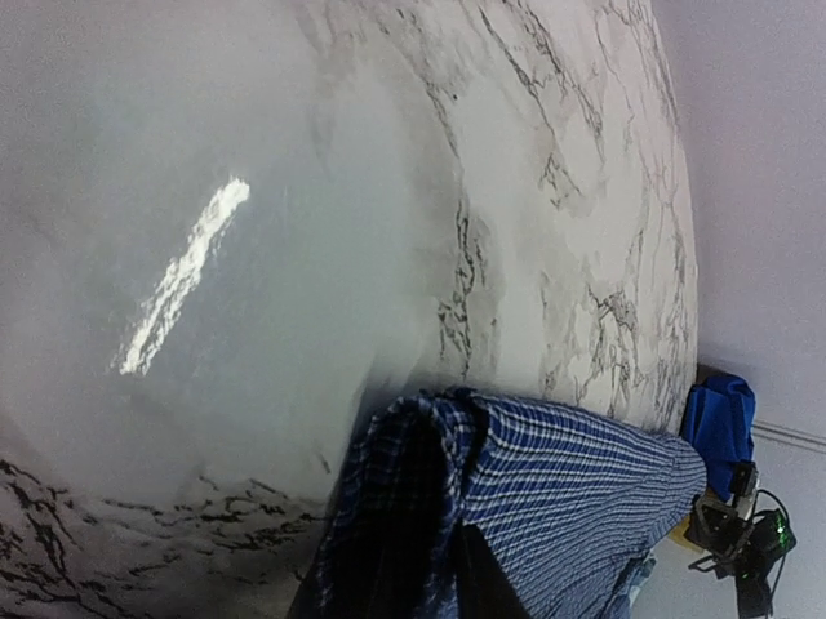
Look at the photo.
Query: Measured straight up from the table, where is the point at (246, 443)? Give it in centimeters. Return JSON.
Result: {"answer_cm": 0.0}
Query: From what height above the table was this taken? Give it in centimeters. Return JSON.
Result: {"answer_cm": 6.3}
